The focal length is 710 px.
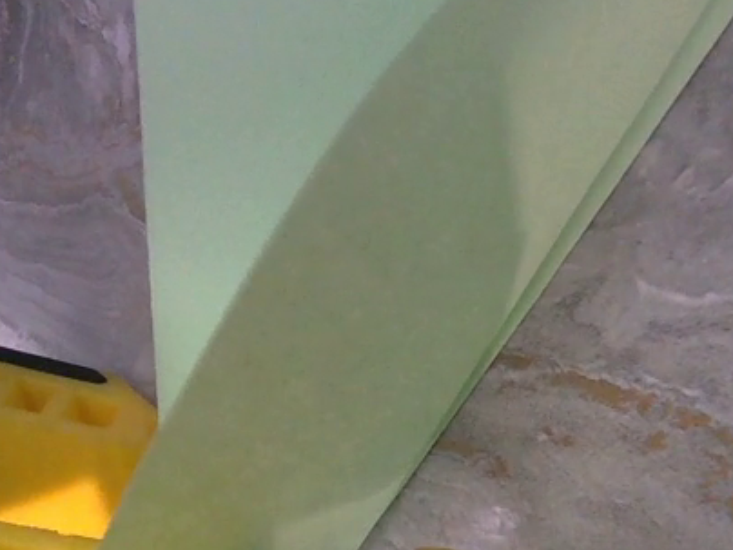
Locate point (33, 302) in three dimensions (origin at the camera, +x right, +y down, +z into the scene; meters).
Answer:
(-0.092, 0.007, 0.191)

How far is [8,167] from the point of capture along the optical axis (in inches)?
7.51

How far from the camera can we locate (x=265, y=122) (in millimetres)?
120

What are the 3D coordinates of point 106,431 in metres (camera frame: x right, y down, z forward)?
(-0.051, 0.031, 0.136)

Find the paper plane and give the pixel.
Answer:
[340, 191]

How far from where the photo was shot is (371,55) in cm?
10.4

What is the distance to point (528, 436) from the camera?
0.311 feet

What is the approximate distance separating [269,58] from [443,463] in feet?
0.231

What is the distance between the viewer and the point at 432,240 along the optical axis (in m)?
0.084

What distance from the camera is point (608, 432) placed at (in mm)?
87

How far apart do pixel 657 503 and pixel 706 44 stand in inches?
2.04

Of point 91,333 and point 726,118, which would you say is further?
point 91,333

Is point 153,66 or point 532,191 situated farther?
point 153,66

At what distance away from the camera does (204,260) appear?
135mm

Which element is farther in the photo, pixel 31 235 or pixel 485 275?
pixel 31 235

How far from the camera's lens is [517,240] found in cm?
8.7

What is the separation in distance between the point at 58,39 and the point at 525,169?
0.423ft

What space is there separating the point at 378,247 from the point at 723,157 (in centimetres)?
3.8
